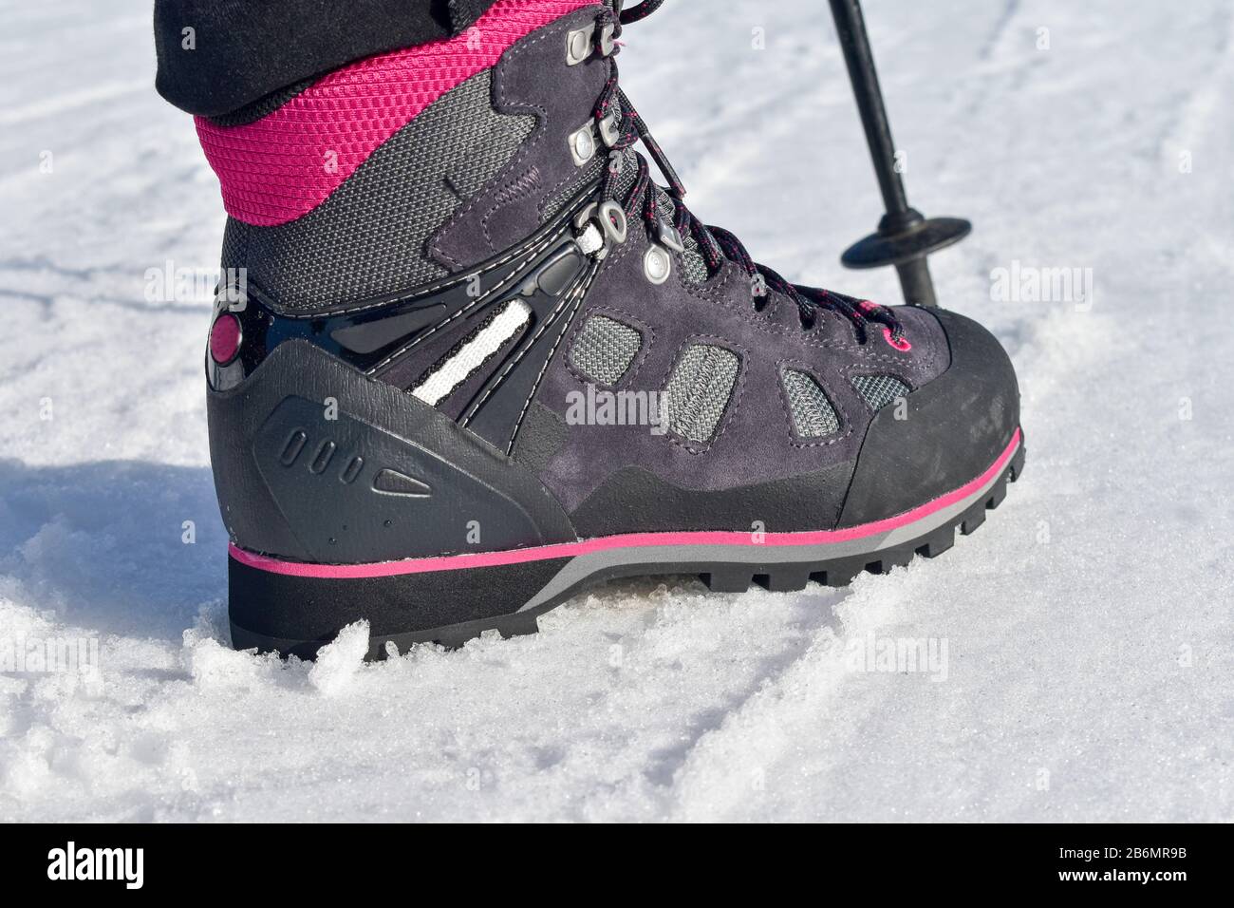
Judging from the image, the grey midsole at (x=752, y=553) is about 17.9 cm long.
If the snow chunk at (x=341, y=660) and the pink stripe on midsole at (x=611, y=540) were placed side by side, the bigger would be the pink stripe on midsole.
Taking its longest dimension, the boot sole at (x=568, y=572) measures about 27.8 cm.
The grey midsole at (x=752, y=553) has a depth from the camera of 73.7 cm.
